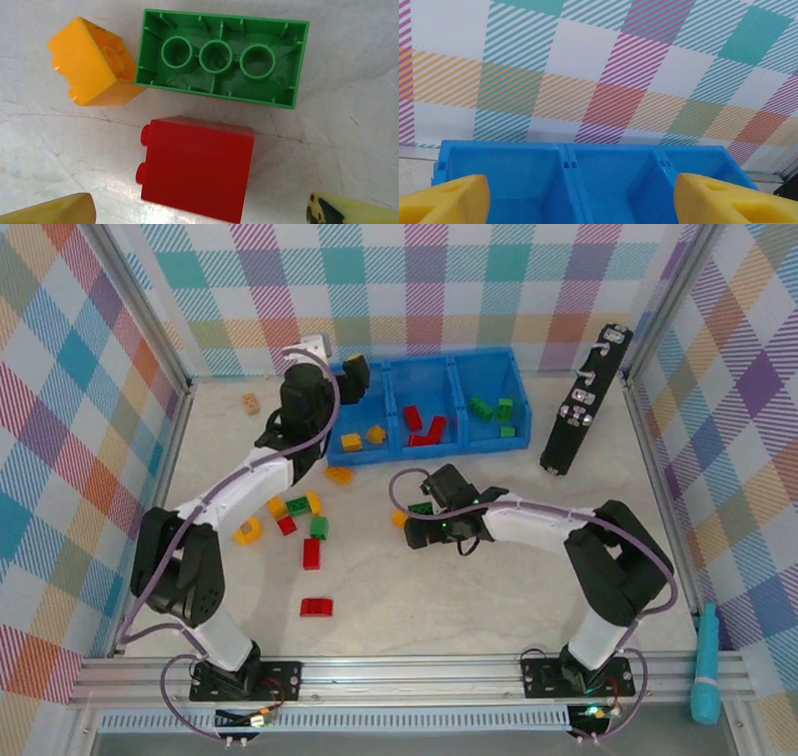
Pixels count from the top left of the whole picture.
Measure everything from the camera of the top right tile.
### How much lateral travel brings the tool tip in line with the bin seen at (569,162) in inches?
Left by 0.4 in.

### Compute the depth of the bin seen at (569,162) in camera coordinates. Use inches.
~13.4 in.

